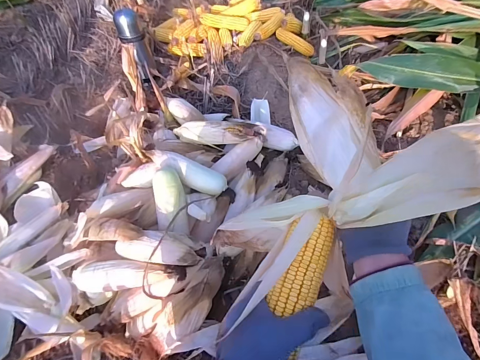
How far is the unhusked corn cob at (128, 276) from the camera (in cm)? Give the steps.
Endpoints: (72, 281), (185, 270)
Physical size: about 24.6 cm
Size in the image = sqrt((185 - 72)^2 + (281 - 270)^2) = 114 px
Focal length: about 290 px
Depth = focal length * physical size / size in the image = 290 * 24.6 / 114 = 62.6 cm
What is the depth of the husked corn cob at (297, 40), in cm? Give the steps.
Endpoints: (275, 30), (314, 53)
Physical size: about 20.0 cm
Size in the image = sqrt((314 - 275)^2 + (53 - 30)^2) = 45 px
Depth = focal length * physical size / size in the image = 290 * 20.0 / 45 = 128.9 cm
